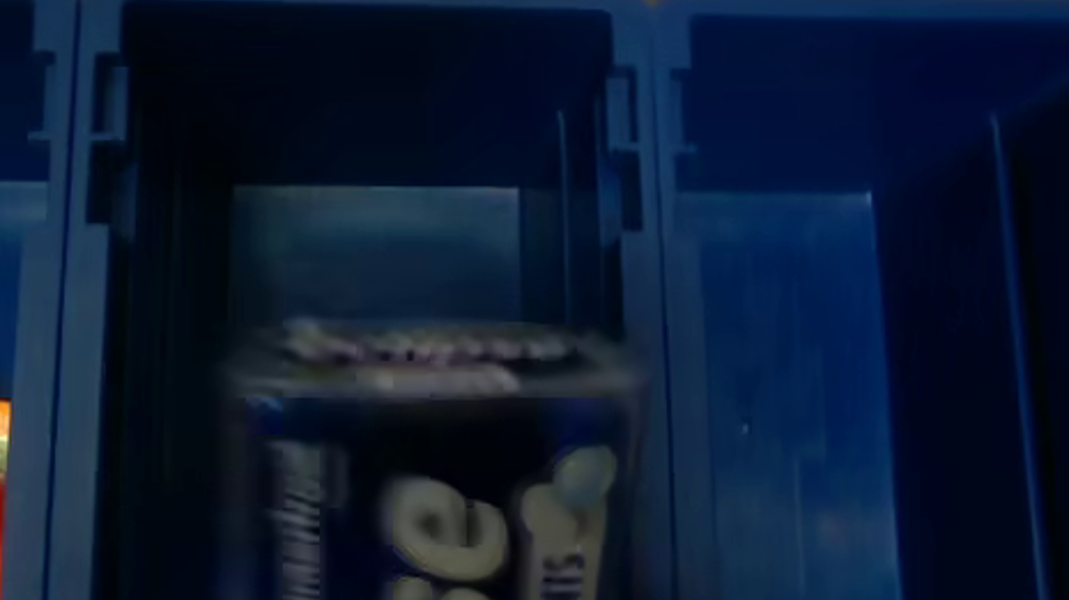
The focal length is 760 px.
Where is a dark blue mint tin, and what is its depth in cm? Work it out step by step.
Position in the image: (431, 557)
Edges: (231, 554), (617, 554)
Span in the image = 617 − 231 = 386 px
Real span ≈ 4.4 cm
Depth = focal length × real span / span in the image = 760 × 4.4 / 386 = 8.7 cm
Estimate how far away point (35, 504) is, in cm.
11.7
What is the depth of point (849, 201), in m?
0.212
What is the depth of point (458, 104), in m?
0.162
